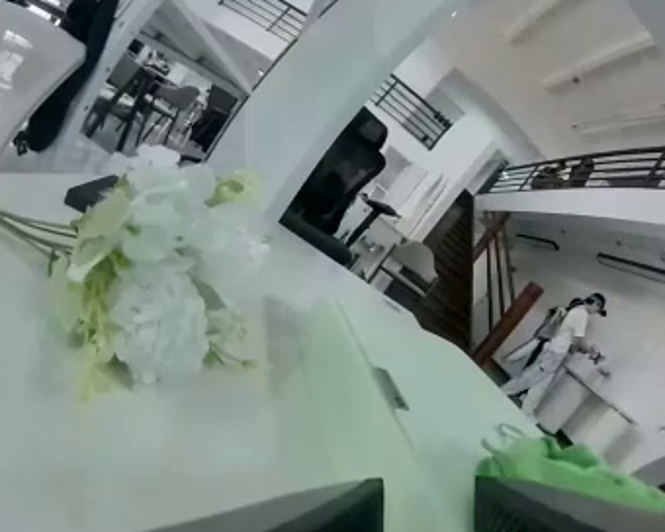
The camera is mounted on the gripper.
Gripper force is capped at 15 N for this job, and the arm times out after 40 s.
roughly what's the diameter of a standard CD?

About 12 cm

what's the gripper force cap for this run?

The gripper force is capped at 15 N.

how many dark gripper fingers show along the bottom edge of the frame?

Two dark gripper fingers show along the bottom edge.

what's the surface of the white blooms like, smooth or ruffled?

The white blooms look ruffled, with lots of layered petals.

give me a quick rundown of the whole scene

Tilted view over a pale tabletop with a bunch of white and pale green flowers on the left and a bright green cloth at lower right. Behind it is a bright white room with chairs, dark railings and an upper level. Someone in a cap and light clothes is standing at a white counter on the right.

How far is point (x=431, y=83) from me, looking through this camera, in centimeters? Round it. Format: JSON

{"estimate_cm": 574}

